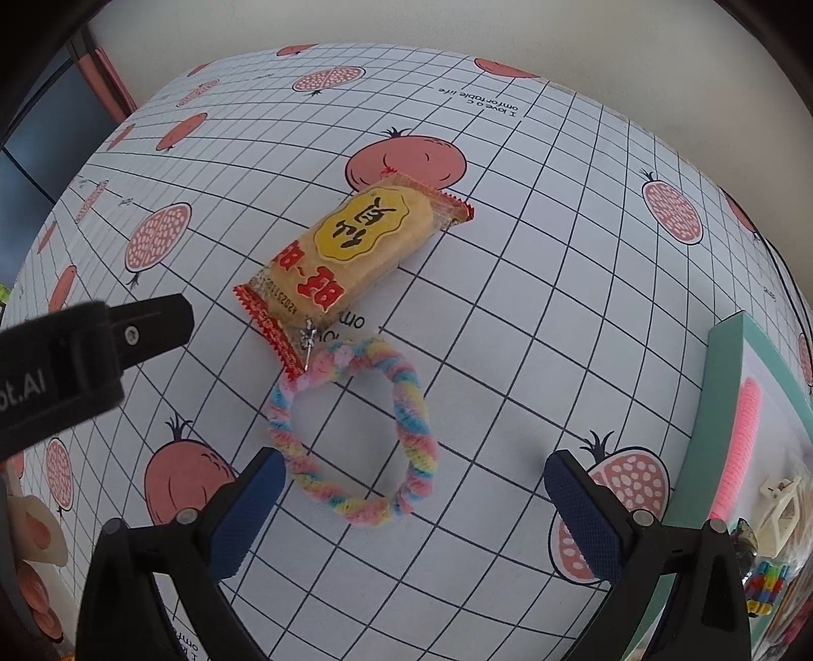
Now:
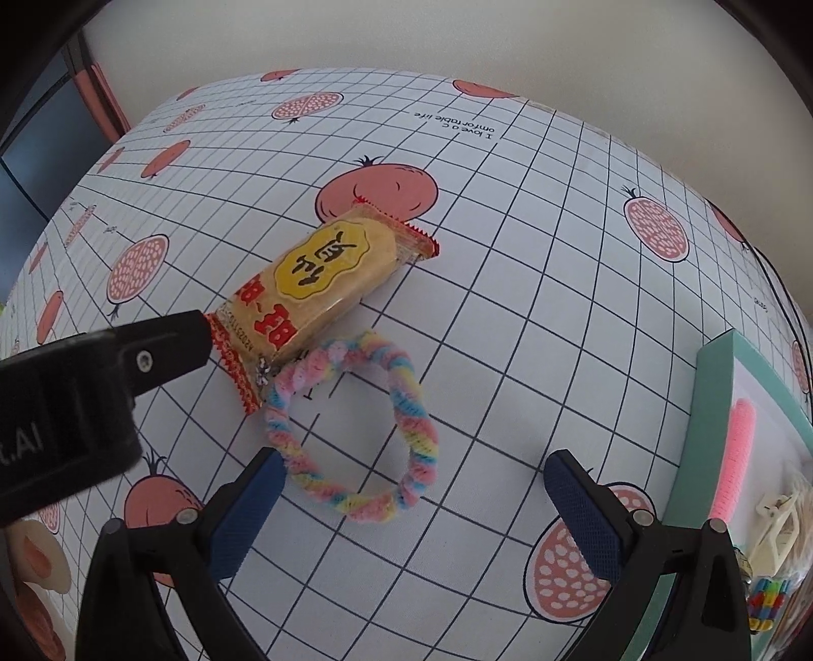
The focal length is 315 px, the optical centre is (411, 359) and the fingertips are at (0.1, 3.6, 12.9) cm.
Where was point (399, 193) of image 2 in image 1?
[428, 164]
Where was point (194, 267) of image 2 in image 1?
[221, 233]
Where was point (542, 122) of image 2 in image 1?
[563, 103]
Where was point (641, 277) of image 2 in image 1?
[658, 256]
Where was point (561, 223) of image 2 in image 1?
[584, 200]
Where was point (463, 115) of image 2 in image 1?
[486, 93]
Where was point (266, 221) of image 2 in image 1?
[295, 187]
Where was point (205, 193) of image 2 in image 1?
[227, 162]
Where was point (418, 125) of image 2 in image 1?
[443, 100]
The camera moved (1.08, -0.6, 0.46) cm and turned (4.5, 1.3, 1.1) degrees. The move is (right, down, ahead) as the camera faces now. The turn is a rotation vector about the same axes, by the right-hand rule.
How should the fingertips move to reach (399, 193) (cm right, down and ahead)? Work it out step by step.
Match in image 1: (428, 164)
Lens distortion: too large to triangulate
Depth by eye ≈ 15.7 cm
Right of the camera ≈ -0.7 cm
Down from the camera ≈ -9.2 cm
From the fingertips = (right, down, depth) - fingertips = (-0.7, -9.2, 15.7) - (0.1, 3.6, 12.9) = (-0.8, -12.8, 2.8) cm
Between the fingers? no
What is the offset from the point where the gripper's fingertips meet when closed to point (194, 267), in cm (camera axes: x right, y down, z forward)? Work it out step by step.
Match in image 1: (221, 233)
Lens distortion: too large to triangulate
Depth by eye ≈ 14.4 cm
Right of the camera ≈ -12.5 cm
Down from the camera ≈ -5.3 cm
From the fingertips = (right, down, depth) - fingertips = (-12.5, -5.3, 14.4) - (0.1, 3.6, 12.9) = (-12.6, -8.9, 1.5) cm
Between the fingers? no
